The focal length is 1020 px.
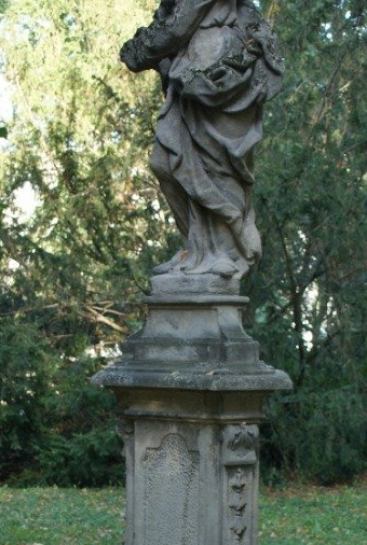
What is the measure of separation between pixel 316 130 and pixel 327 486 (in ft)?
18.2

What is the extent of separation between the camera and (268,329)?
1542 cm

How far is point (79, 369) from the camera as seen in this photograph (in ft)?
54.0

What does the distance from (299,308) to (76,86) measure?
5090 millimetres

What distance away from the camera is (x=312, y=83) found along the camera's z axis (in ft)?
53.8

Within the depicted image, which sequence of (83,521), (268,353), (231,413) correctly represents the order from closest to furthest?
(231,413), (83,521), (268,353)

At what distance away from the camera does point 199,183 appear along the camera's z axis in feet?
16.6

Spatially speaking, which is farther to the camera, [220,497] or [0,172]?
[0,172]

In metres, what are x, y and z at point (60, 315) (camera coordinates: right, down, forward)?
(-2.04, 0.71, 17.08)

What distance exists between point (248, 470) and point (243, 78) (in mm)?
1881

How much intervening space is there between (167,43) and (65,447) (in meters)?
12.1

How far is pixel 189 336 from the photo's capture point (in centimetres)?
490

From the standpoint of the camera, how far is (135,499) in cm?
495

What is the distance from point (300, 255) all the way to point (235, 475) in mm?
11399

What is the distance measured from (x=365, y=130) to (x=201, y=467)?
1236 cm

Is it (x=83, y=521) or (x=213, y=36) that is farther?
(x=83, y=521)

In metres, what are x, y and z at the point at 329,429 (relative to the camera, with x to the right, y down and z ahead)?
(2.15, 2.31, 14.93)

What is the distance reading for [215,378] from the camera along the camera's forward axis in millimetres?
4546

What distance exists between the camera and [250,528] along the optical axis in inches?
187

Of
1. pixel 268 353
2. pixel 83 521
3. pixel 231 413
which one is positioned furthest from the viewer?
pixel 268 353

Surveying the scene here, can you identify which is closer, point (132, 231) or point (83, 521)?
point (83, 521)

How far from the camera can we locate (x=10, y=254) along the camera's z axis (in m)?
17.1

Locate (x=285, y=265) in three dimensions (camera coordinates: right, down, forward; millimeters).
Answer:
(1556, -103, 15700)
